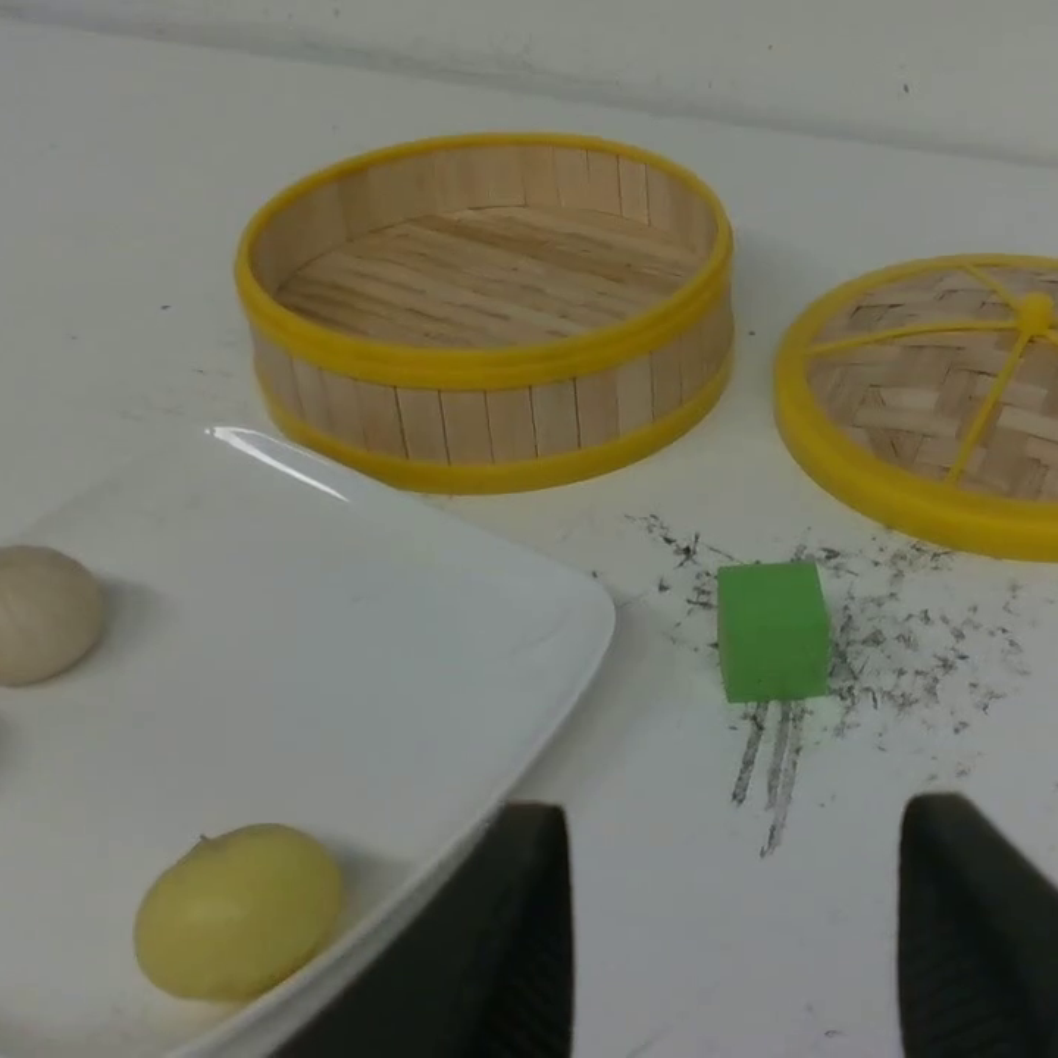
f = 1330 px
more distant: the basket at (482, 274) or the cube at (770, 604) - the basket
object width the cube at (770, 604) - 4 centimeters
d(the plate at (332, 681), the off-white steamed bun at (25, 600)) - 11 centimeters
